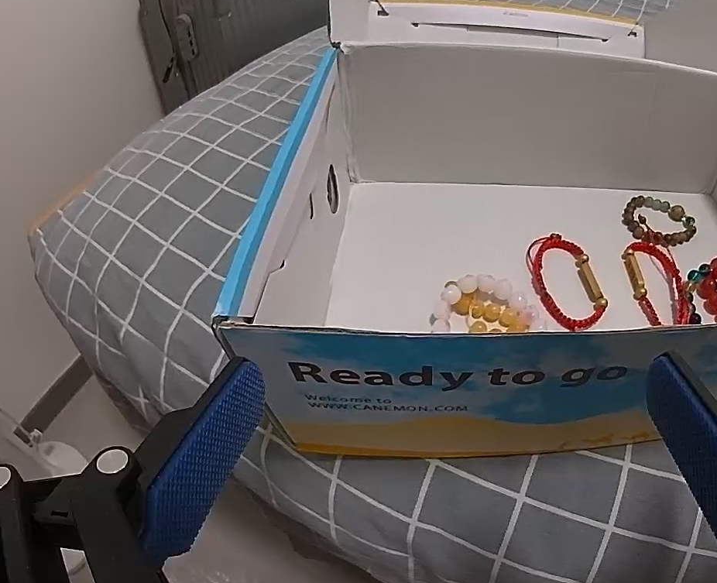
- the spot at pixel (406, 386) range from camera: 17.1 centimeters.
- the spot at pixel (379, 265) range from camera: 31.9 centimeters.
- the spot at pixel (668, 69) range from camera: 26.2 centimeters.
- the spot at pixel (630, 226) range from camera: 31.4 centimeters.
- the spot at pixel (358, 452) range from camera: 23.6 centimeters.
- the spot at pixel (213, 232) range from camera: 35.7 centimeters.
